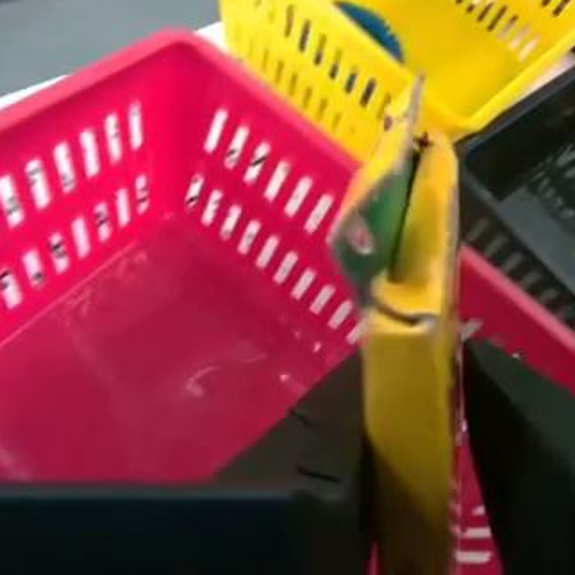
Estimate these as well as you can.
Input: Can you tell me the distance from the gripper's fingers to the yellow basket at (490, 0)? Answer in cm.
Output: ~24.1 centimeters
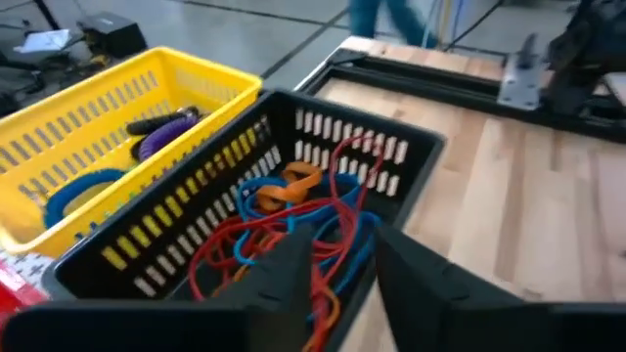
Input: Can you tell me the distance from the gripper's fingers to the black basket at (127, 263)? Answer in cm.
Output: ~10.8 centimeters
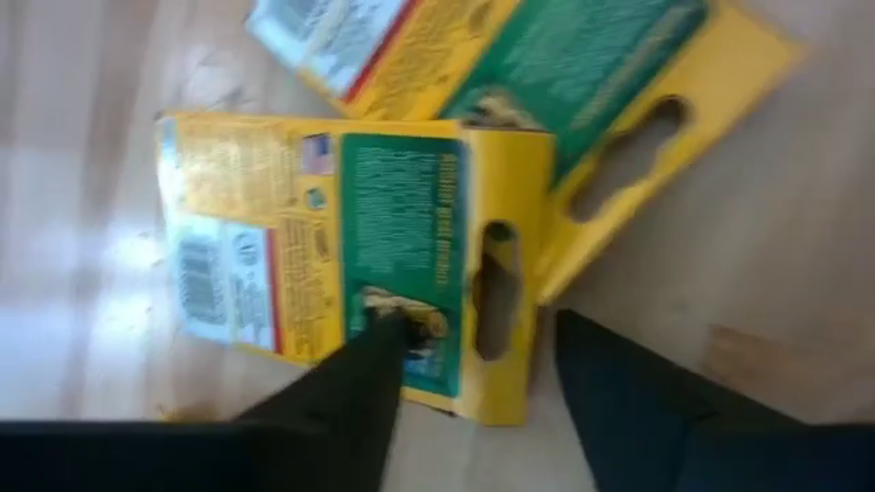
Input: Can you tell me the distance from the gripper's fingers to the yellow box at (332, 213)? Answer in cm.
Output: ~4.5 centimeters
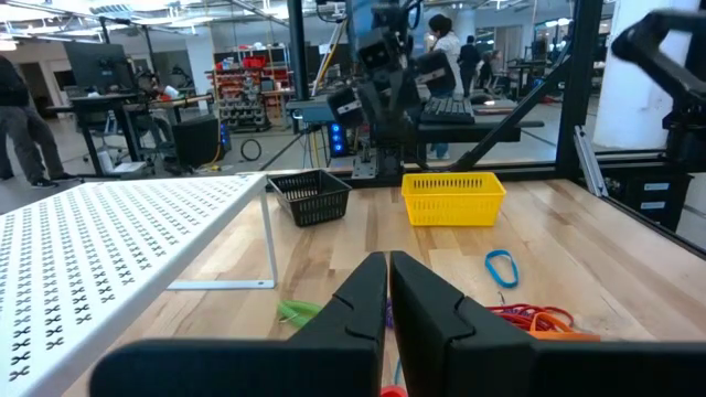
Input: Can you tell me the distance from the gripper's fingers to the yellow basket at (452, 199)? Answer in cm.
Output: ~44.6 centimeters
